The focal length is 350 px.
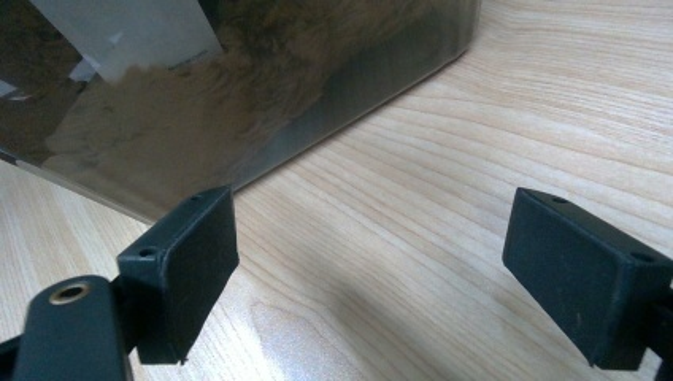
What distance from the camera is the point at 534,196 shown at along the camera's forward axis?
8.4 centimetres

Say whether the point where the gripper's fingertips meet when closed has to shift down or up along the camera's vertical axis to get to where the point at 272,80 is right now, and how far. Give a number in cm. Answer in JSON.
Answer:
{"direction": "up", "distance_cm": 4.7}

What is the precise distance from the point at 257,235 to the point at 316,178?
0.037 meters

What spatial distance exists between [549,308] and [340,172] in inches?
3.87

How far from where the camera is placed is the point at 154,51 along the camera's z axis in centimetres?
9.9

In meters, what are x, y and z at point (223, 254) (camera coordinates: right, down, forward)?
(-0.029, 0.017, 0.088)

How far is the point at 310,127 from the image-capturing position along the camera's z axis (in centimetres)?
15.3

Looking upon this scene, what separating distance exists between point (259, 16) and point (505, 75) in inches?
4.45

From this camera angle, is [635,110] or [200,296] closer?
[200,296]

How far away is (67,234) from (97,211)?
2.0 centimetres

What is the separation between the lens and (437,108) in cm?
15.9

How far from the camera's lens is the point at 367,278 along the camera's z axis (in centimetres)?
12.6

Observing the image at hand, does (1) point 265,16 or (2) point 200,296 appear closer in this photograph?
(2) point 200,296

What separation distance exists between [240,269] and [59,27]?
3.91 inches

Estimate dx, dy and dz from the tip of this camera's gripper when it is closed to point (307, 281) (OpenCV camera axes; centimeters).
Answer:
(-2.0, 2.9, 2.1)

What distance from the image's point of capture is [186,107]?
0.116 m

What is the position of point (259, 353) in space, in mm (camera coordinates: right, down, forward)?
(-27, 59, 124)

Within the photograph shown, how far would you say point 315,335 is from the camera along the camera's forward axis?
121 millimetres

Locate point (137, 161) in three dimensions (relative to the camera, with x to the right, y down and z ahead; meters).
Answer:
(-0.070, -0.010, 0.121)

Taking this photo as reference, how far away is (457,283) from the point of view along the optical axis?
0.116 metres

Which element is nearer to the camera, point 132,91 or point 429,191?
point 132,91

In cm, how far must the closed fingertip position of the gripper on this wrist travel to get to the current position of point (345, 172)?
4.6

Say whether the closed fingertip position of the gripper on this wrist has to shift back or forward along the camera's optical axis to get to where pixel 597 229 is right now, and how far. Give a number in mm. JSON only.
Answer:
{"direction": "back", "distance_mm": 43}

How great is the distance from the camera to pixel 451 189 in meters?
0.135

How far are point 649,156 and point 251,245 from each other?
0.153 meters

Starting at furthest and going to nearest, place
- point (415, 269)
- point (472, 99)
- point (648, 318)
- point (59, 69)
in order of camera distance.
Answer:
1. point (472, 99)
2. point (415, 269)
3. point (59, 69)
4. point (648, 318)

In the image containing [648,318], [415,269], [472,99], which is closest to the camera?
[648,318]
